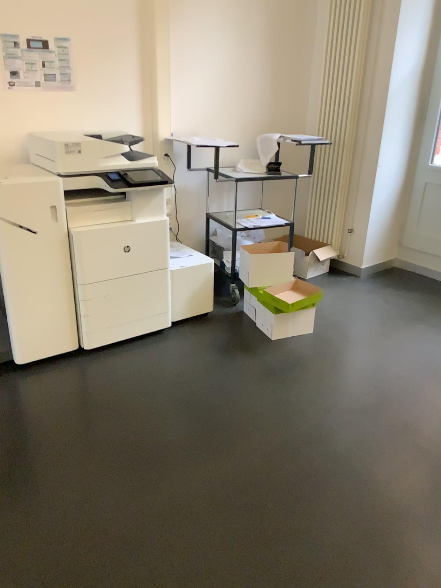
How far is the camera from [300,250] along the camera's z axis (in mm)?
4215

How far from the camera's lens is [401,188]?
420 cm

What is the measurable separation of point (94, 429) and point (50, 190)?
1.19m

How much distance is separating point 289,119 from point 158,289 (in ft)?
7.08

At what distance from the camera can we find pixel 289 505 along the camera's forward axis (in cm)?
184

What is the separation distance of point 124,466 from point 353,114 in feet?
10.2

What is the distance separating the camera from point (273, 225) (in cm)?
350

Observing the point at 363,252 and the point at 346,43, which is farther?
the point at 363,252

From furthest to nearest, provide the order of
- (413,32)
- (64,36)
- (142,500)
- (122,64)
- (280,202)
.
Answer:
1. (280,202)
2. (413,32)
3. (122,64)
4. (64,36)
5. (142,500)

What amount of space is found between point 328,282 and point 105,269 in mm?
2003

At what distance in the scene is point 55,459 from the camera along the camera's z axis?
80.2 inches

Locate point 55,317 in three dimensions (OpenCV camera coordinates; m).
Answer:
(-0.90, 0.16, 2.67)

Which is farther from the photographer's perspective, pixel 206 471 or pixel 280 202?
pixel 280 202

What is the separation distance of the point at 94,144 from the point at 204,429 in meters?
1.68

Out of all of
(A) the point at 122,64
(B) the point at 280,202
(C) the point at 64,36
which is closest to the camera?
(C) the point at 64,36

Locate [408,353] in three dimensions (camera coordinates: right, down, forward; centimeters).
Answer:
(114, 40, 294)

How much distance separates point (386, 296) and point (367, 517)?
7.38ft

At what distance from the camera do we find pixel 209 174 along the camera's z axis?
3.78 meters

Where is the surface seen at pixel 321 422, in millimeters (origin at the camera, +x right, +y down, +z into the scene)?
(485, 643, 2314)

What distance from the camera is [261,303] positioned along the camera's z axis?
3.11m

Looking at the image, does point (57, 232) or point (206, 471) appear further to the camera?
point (57, 232)

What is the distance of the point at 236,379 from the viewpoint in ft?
8.73

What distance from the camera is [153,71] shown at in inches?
129
